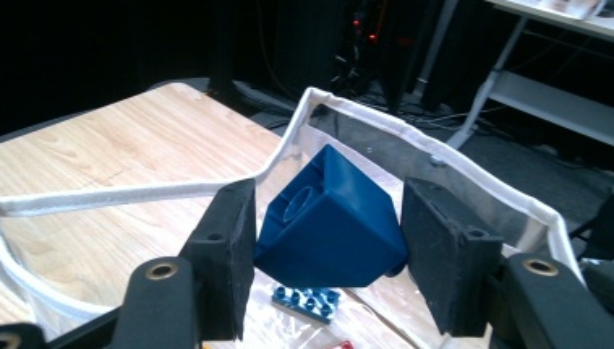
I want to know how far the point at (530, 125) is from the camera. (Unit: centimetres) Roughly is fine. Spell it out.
One hundred ninety-three centimetres.
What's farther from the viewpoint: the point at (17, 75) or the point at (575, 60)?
The point at (575, 60).
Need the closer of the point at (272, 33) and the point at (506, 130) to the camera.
The point at (272, 33).
